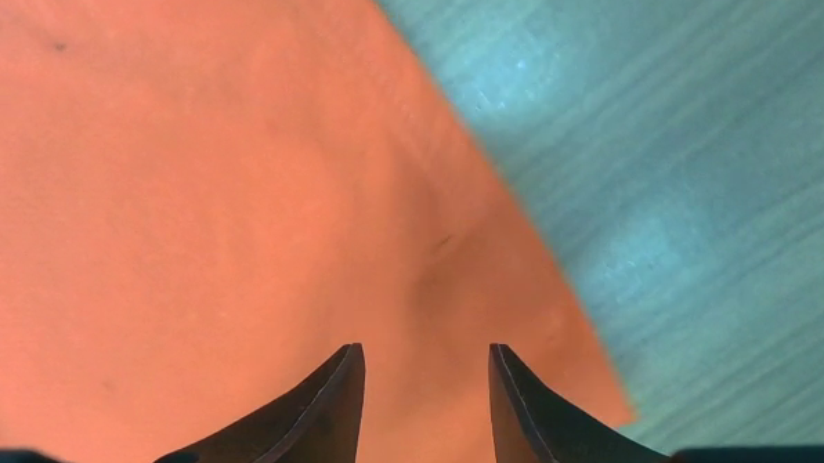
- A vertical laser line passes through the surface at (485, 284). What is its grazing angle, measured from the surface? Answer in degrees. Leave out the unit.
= 90
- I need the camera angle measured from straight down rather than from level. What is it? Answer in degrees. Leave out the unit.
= 11
